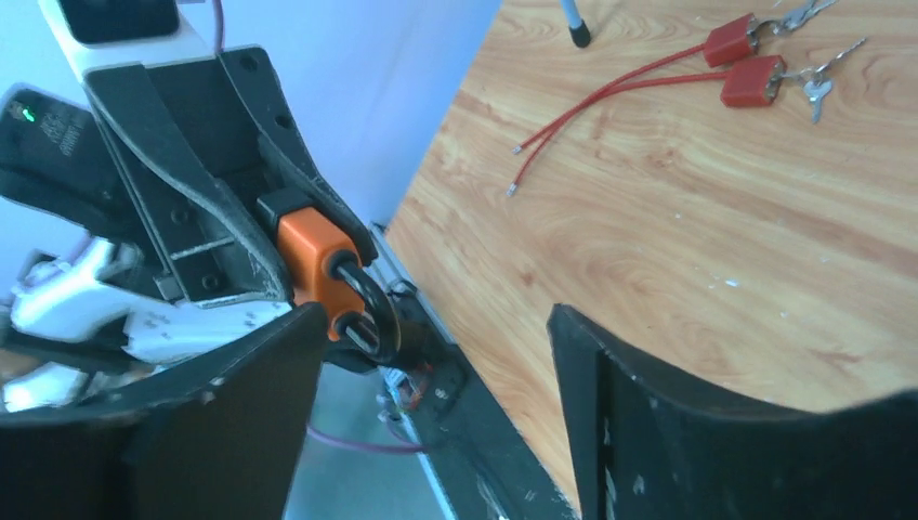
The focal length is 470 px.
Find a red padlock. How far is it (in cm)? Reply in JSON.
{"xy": [757, 73], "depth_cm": 32.7}
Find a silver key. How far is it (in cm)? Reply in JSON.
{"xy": [817, 89], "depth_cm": 30.9}
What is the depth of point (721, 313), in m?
0.319
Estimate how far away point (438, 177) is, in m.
0.692
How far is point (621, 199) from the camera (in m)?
0.414
